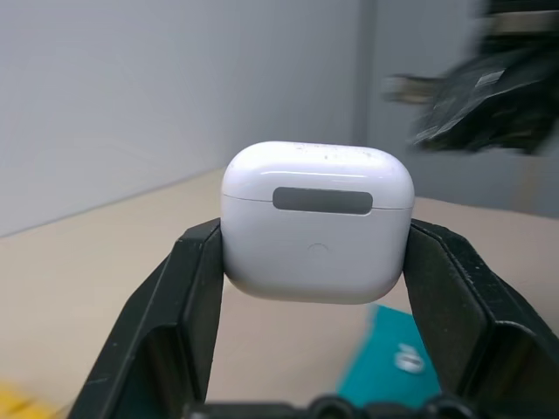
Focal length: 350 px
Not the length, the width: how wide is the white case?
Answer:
Approximately 4.7 cm.
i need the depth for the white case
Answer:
Approximately 8.6 cm.
